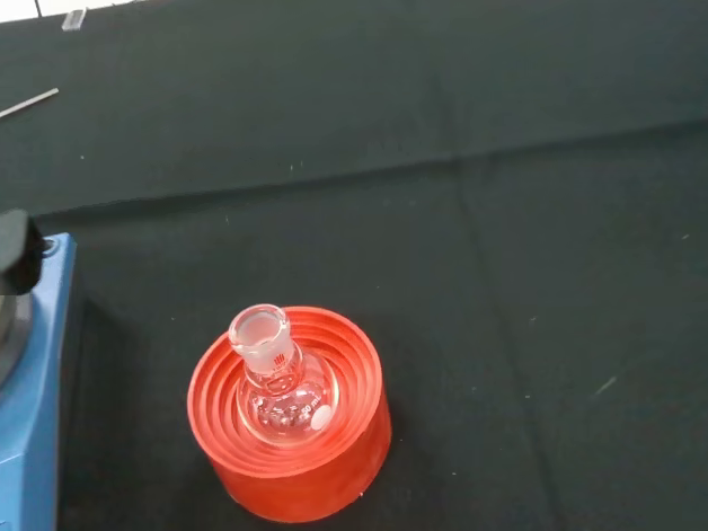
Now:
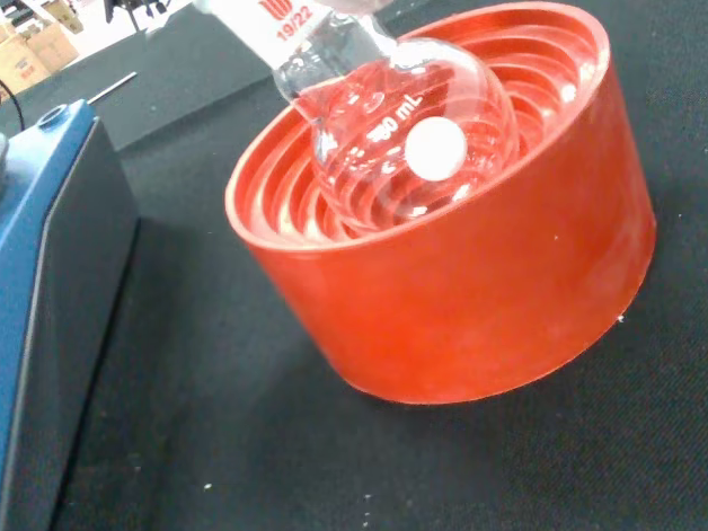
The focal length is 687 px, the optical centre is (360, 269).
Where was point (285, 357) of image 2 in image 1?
[195, 464]
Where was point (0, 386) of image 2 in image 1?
[49, 481]
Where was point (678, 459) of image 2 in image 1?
out of view
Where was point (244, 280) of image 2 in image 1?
[170, 393]
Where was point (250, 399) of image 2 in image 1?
[174, 487]
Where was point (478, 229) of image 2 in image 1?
[308, 478]
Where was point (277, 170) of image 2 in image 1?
[216, 375]
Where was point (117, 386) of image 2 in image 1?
[85, 452]
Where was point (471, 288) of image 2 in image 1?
[300, 492]
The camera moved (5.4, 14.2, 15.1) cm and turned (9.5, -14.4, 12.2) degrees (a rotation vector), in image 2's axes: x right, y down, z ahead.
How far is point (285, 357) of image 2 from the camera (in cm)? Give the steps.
Same point in image 1: (195, 464)
Lens distortion: small
With the camera's turn undone = (195, 464) rotated by (-9.5, 14.4, -12.2) degrees = (424, 602)
Disparity in y = 602 - 357 = 245 px
Pixels from centre = 602 - 269 = 333 px
Depth = (focal length * move down - pixels from centre * move ahead) / disparity = (687 * 14.2 - 333 * 15.1) / 245 = (9755.4 - 5028.3) / 245 = 4727.1 / 245 = 19.3 cm
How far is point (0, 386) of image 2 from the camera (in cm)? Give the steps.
Same point in image 1: (49, 481)
Lens distortion: small
With the camera's turn undone = (49, 481) rotated by (-9.5, 14.4, -12.2) degrees = (286, 638)
Disparity in x = 286 - 0 = 286 px
Pixels from centre = 286 - 360 = -74 px
Depth = (focal length * move right - pixels from centre * move ahead) / disparity = (687 * 5.4 - (-74) * 15.1) / 286 = (3709.8 - (-1117.4)) / 286 = 4827.2 / 286 = 16.9 cm
